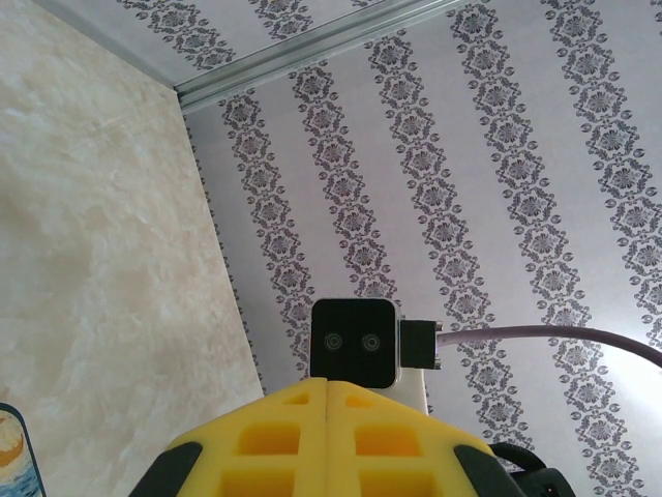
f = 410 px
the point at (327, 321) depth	0.198 m
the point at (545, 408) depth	0.635 m
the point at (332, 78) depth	0.677 m
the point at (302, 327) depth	0.698 m
